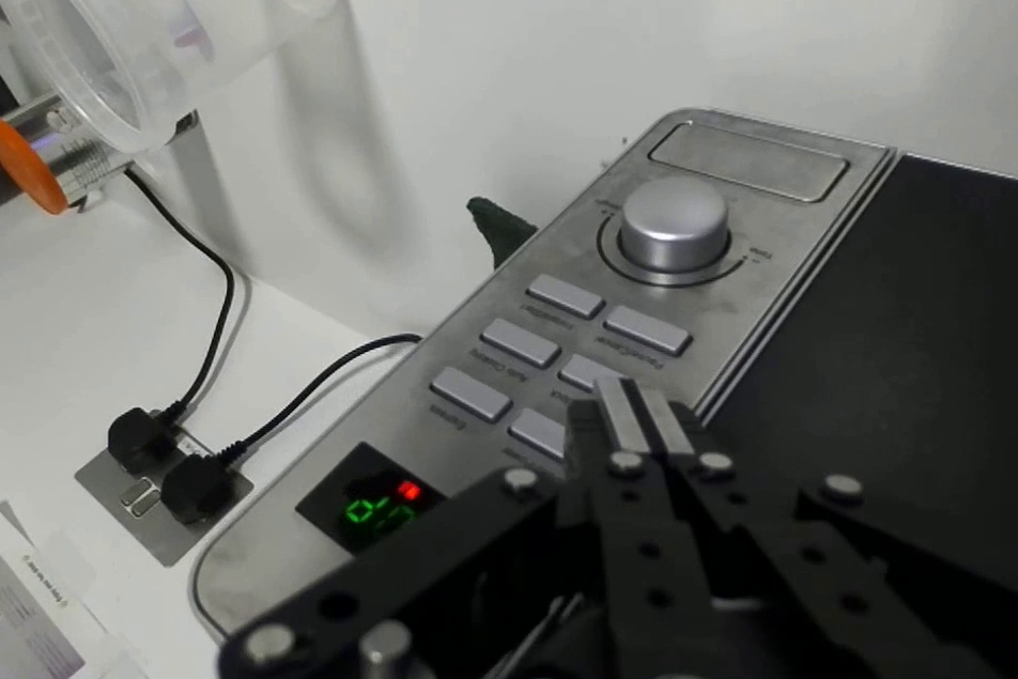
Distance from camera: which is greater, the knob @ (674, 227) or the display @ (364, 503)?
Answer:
The knob.
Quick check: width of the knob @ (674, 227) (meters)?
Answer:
0.031 m.
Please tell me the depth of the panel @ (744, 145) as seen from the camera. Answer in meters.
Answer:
0.249 m.
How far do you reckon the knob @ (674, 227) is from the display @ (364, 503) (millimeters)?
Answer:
116 mm.
